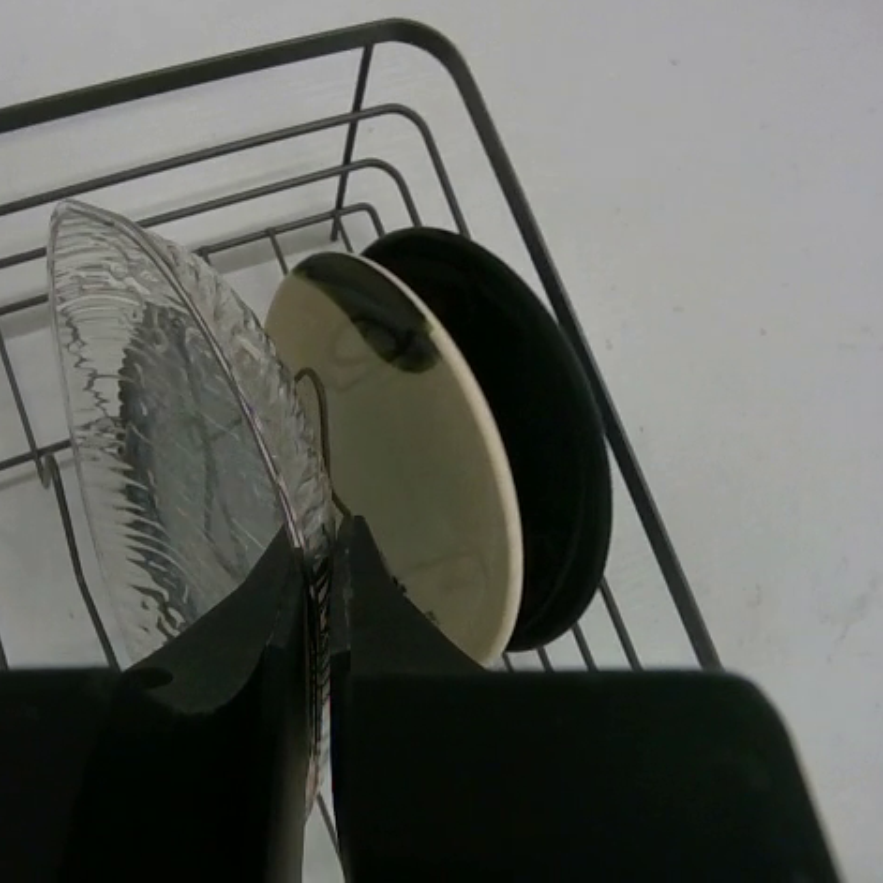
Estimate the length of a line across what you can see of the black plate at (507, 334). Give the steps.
Physical span ≈ 12.0 cm
Edge pixels: (444, 232), (583, 610)
Span in pixels = √((583 - 444)² + (610 - 232)²) = 403 px
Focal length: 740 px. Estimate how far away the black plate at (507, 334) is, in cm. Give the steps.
Distance = focal length × physical span / span in pixels = 740 × 12.0 / 403 = 22.0 cm
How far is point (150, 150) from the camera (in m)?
0.347
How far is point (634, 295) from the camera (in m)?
0.370
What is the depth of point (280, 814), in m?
0.068
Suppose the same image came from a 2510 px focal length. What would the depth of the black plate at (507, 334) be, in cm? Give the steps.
Distance = focal length × physical span / span in pixels = 2510 × 12.0 / 403 = 74.7 cm
